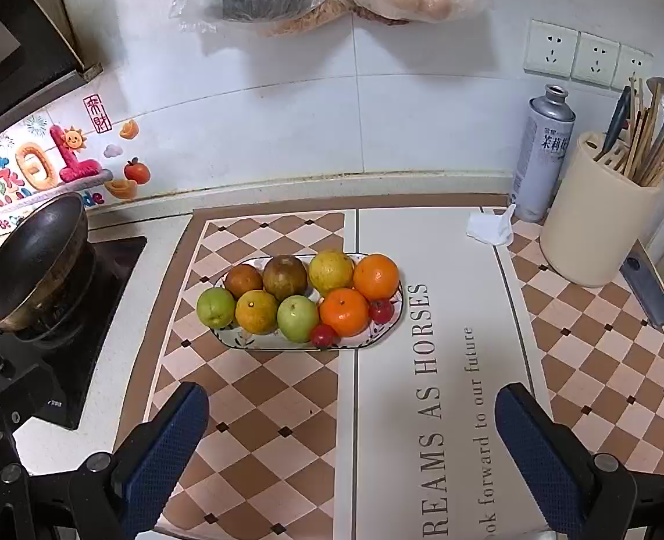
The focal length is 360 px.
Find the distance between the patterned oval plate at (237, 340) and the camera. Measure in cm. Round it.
47 cm
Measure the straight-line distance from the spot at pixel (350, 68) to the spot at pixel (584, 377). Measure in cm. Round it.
55 cm
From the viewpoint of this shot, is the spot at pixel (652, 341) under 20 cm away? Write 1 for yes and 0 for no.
0
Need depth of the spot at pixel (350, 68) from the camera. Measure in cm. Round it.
48 cm
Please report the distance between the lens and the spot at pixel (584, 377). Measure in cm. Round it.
38 cm
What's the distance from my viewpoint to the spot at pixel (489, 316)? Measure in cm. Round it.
46 cm
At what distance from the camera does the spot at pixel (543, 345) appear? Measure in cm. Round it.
42 cm
